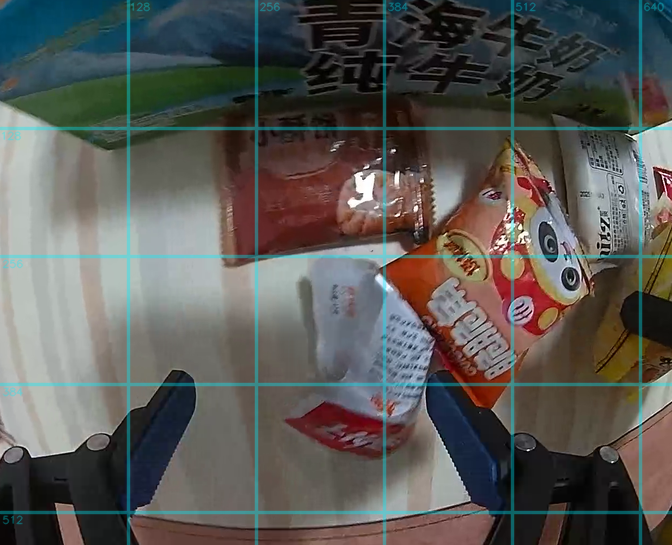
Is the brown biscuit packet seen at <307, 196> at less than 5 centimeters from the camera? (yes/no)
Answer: no
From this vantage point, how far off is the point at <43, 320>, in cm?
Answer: 12.6 centimeters
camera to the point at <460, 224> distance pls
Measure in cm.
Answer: 10.9 centimeters
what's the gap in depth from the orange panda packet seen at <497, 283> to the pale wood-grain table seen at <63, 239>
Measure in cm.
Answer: 2.3 centimeters
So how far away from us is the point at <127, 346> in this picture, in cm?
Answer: 12.8 centimeters
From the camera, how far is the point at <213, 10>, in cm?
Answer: 6.4 centimeters
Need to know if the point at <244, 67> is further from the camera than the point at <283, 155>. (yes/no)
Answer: no
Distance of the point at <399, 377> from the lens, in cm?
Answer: 11.1 centimeters
